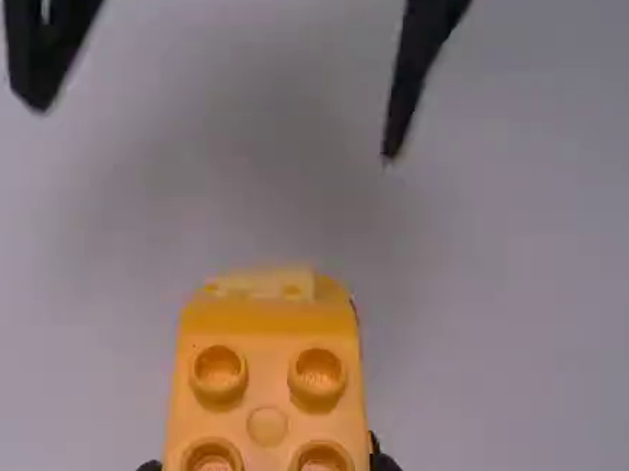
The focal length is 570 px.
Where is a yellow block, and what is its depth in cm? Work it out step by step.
Pixel: (270, 428)
Edges: (165, 447), (368, 447)
Size in the image = 368 − 165 = 203 px
True size ≈ 3.2 cm
Depth = focal length × true size / size in the image = 570 × 3.2 / 203 = 9.0 cm
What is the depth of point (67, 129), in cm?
29.1
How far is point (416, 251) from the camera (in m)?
0.234
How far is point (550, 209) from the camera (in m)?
0.243
